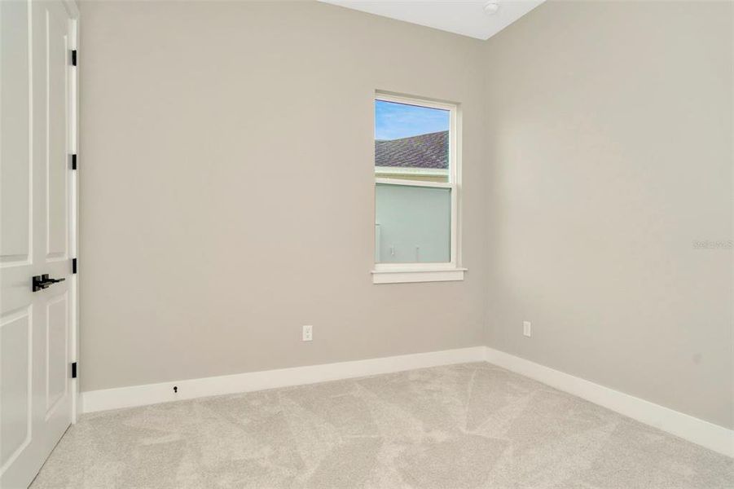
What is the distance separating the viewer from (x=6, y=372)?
1.62 m

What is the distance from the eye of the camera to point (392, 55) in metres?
3.45

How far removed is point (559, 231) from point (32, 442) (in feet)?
11.1

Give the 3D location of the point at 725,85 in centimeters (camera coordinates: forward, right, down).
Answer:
(213, 189, -83)

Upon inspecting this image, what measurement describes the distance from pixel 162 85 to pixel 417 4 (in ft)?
6.73

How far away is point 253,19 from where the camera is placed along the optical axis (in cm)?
301

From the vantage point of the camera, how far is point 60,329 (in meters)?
2.29

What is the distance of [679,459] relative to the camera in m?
2.07

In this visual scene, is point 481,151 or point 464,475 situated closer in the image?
point 464,475

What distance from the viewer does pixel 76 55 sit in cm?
248

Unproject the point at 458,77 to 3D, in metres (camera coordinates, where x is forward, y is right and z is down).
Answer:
(3.72, 0.84, -1.54)

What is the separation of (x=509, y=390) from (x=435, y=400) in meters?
0.62

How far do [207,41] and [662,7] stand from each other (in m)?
2.93

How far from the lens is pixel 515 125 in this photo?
138 inches

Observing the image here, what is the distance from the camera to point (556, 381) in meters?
3.07

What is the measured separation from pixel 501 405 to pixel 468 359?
3.35 ft

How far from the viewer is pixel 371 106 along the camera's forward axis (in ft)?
11.1

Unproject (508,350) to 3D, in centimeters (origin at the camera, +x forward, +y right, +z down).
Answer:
(355, 124, 93)

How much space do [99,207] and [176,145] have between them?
635 mm

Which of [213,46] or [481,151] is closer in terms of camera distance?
[213,46]

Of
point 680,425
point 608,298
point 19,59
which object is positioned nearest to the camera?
point 19,59

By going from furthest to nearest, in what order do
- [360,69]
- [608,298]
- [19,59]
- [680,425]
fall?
[360,69]
[608,298]
[680,425]
[19,59]

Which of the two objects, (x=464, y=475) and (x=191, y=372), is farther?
(x=191, y=372)
